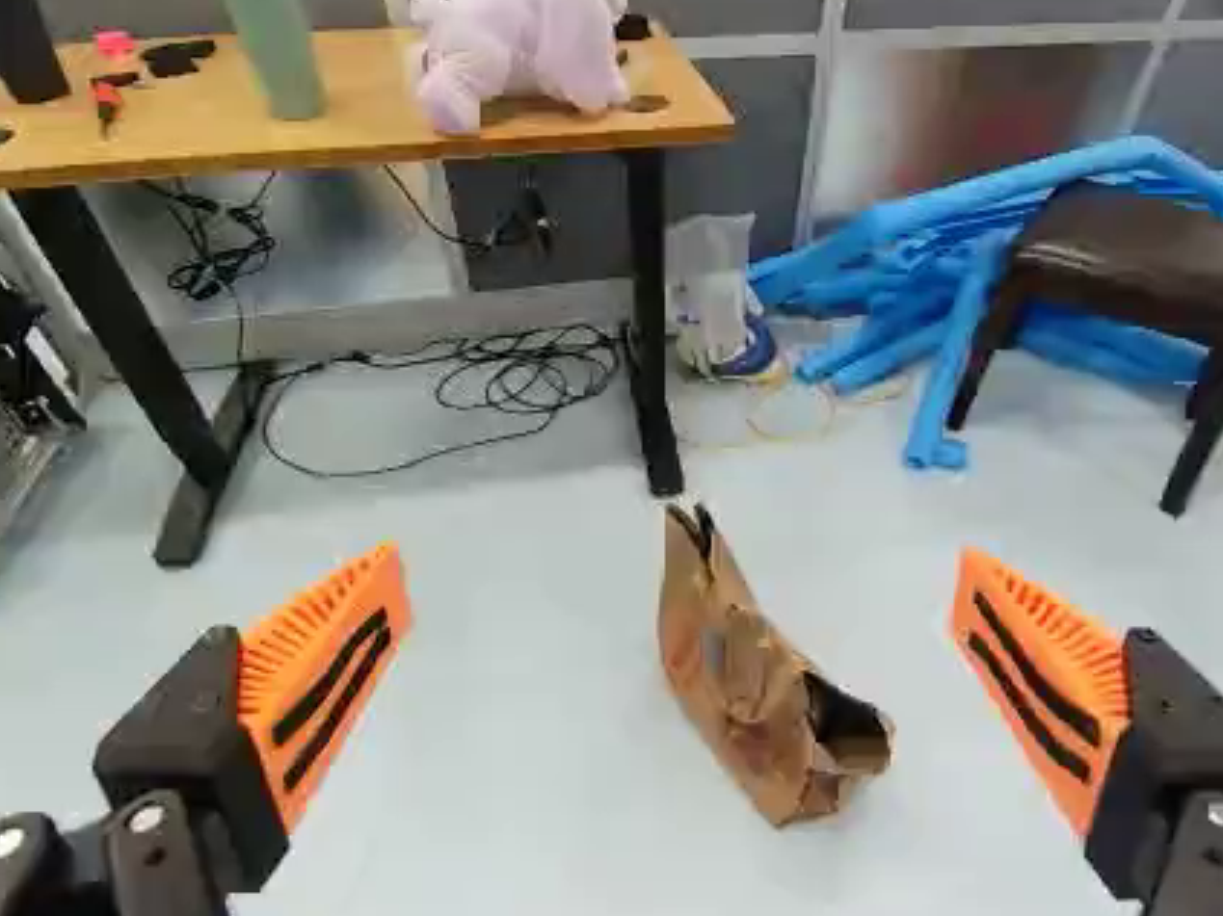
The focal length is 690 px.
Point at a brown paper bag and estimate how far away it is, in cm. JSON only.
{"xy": [764, 686], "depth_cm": 82.9}
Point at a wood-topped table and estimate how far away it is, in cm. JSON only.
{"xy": [351, 125], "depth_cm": 87.7}
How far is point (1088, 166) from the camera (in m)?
1.423
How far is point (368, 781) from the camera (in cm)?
95.3
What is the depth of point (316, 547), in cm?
126.2
